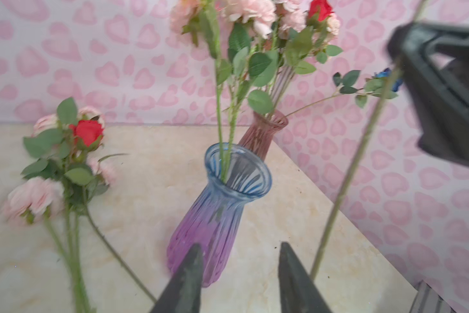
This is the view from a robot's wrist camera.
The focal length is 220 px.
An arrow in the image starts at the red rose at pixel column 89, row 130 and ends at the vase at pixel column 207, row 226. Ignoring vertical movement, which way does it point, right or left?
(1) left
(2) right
2
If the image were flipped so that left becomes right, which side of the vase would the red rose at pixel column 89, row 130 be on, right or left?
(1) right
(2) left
1
